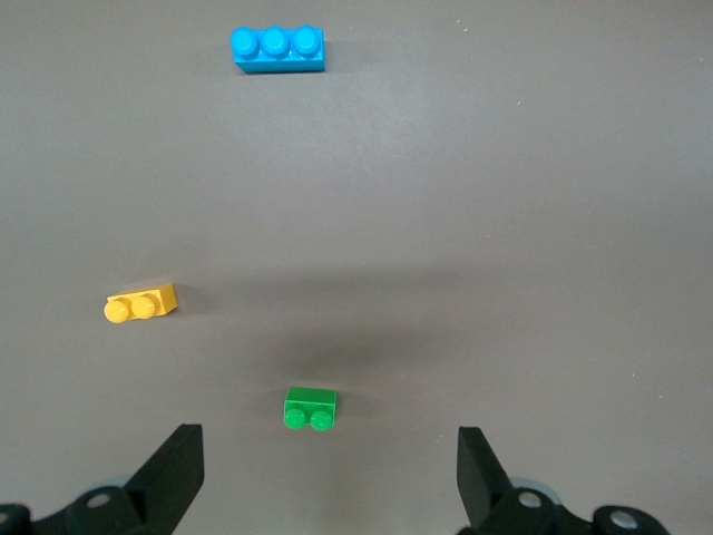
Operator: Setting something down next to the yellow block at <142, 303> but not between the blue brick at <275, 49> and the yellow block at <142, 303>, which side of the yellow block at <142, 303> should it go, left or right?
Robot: Left
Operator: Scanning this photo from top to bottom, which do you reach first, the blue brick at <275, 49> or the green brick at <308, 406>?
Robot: The blue brick
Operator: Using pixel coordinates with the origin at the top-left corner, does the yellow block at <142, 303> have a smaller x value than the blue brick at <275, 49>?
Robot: Yes
